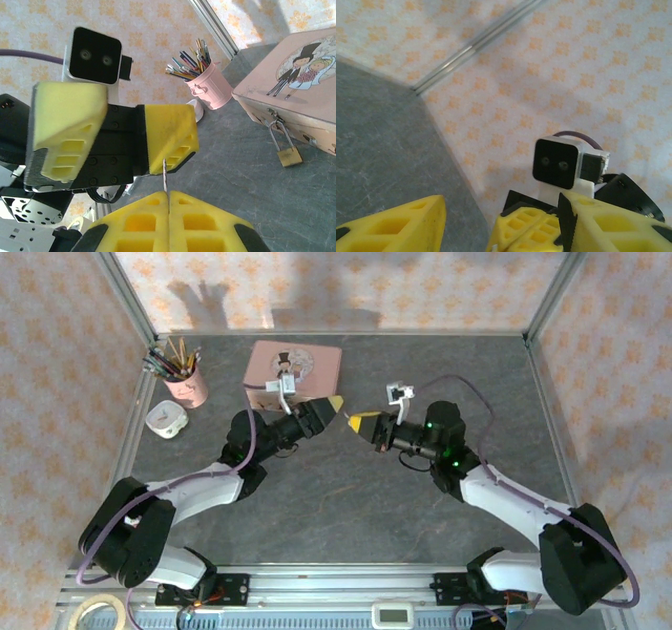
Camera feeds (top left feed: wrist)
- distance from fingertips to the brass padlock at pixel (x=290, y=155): 0.292 meters
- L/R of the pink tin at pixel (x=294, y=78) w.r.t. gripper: right
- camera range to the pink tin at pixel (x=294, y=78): 0.325 meters
